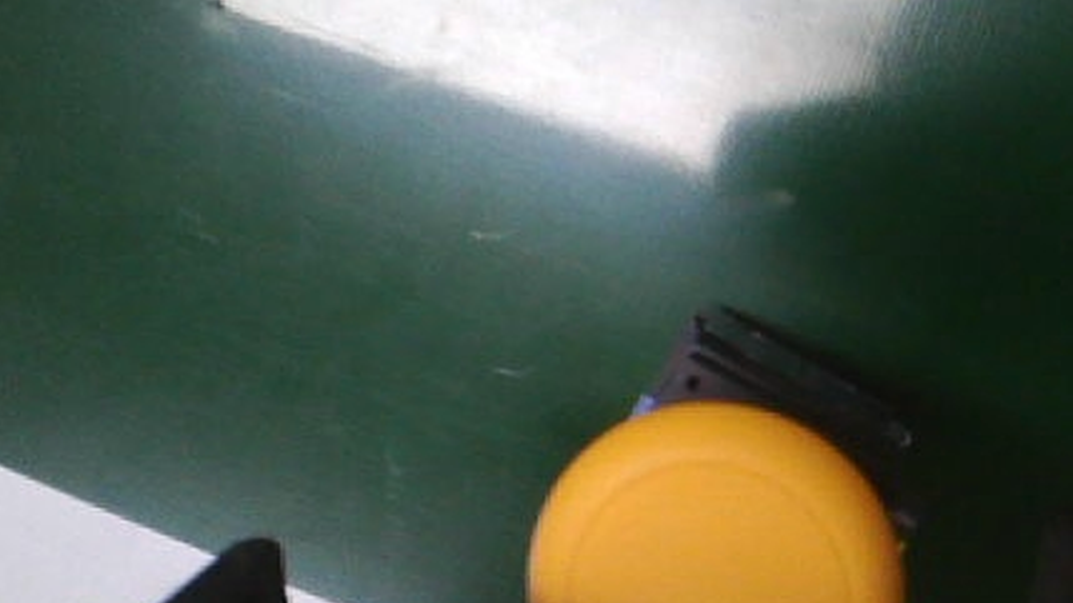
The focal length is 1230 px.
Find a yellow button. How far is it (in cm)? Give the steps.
Pixel: (714, 571)
Opposite edges: (528, 586), (901, 586)
Size in the image = 901 − 528 = 373 px
True size ≈ 3.9 cm
Depth = focal length × true size / size in the image = 1230 × 3.9 / 373 = 12.9 cm
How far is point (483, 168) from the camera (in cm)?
20.0
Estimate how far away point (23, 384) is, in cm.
21.5
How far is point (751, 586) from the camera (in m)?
0.13
